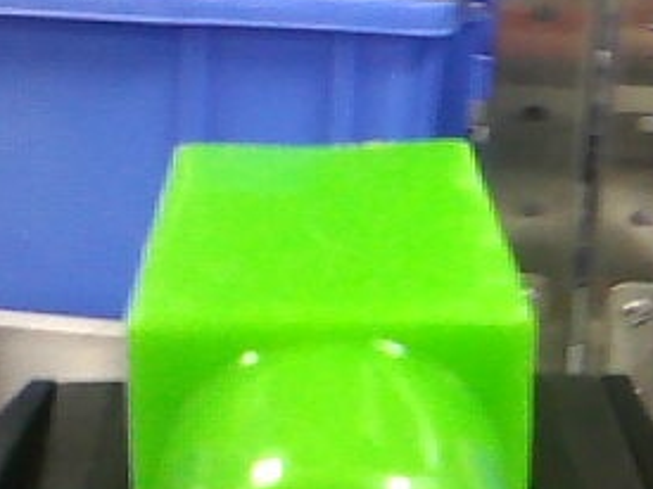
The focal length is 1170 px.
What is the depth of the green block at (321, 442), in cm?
9.3
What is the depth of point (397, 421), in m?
0.085
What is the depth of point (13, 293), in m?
0.549
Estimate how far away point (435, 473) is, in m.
0.082
